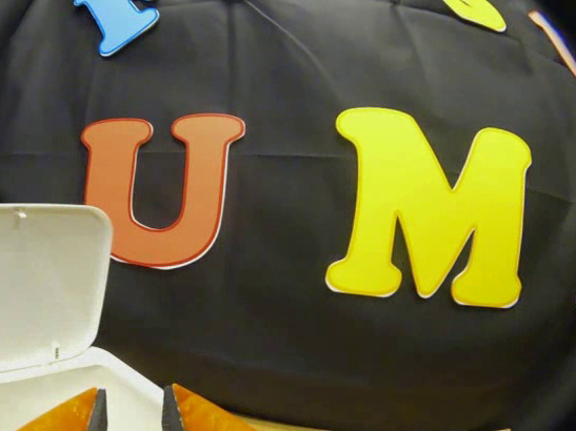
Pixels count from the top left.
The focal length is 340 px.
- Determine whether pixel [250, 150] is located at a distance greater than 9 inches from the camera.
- yep
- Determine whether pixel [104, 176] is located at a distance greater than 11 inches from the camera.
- yep
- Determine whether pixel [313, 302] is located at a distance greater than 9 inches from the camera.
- yep
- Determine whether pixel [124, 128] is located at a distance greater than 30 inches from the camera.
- nope
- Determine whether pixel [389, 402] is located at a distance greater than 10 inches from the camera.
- yep
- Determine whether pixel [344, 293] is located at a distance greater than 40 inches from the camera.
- nope
